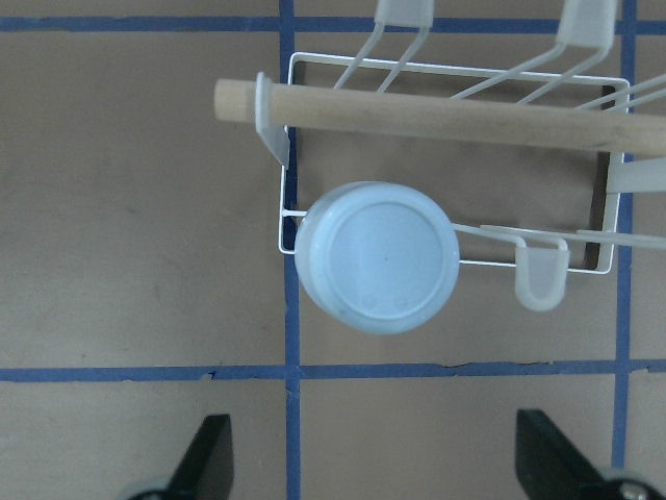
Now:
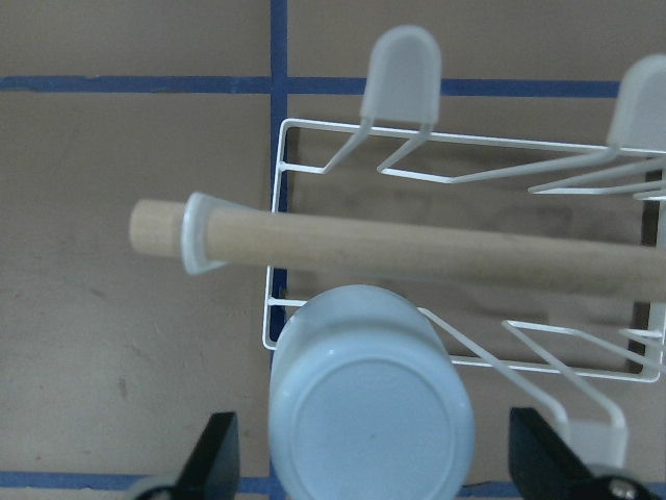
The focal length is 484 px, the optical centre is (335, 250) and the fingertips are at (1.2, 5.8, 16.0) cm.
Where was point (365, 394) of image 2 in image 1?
[381, 228]
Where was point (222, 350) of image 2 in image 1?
[242, 257]
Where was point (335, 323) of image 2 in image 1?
[355, 186]
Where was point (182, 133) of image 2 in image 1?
[201, 66]
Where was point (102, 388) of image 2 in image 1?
[138, 293]
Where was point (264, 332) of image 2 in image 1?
[280, 240]
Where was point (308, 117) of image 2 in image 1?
[313, 51]
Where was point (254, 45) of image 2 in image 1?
out of view
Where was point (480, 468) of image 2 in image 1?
[461, 351]
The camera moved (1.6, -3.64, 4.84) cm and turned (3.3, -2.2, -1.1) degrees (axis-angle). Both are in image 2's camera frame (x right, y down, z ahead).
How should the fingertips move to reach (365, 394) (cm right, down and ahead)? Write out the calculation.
In image 1: (381, 228)
Lens distortion: small
Without the rotation = (381, 228) rotated by (-3.3, 2.2, 1.1) degrees = (400, 257)
Parallax in y = 257 - 394 = -137 px
Pixels from centre = 257 - 250 = 7 px
Depth = (focal length * move down - pixels from centre * move ahead) / parallax = (484 * (-3.64) - 7 * 4.84) / (-137) = (-1761.76 - 33.88) / (-137) = -1795.64 / (-137) = 13.1 cm
Right of the camera = (x - centre x) * depth / focal length = (365 - 335) * 13.1 / 484 = 0.8 cm
Down from the camera = (y - centre y) * depth / focal length = (394 - 250) * 13.1 / 484 = 3.9 cm
Offset = (right, down, depth) - fingertips = (0.8, 3.9, 13.1) - (1.2, 5.8, 16.0) = (-0.4, -1.9, -2.9) cm
Between the fingers? no
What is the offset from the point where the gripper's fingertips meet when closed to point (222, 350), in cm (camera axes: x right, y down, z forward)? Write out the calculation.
In image 1: (242, 257)
Lens distortion: small
Without the rotation = (242, 257) rotated by (-3.3, 2.2, 1.1) degrees = (261, 283)
Parallax in y = 283 - 350 = -67 px
Pixels from centre = 283 - 250 = 33 px
Depth = (focal length * move down - pixels from centre * move ahead) / parallax = (484 * (-3.64) - 33 * 4.84) / (-67) = (-1761.76 - 159.72) / (-67) = -1921.48 / (-67) = 28.7 cm
Right of the camera = (x - centre x) * depth / focal length = (222 - 335) * 28.7 / 484 = -6.7 cm
Down from the camera = (y - centre y) * depth / focal length = (350 - 250) * 28.7 / 484 = 5.9 cm
Offset = (right, down, depth) - fingertips = (-6.7, 5.9, 28.7) - (1.2, 5.8, 16.0) = (-7.9, 0.1, 12.7) cm
Between the fingers? no
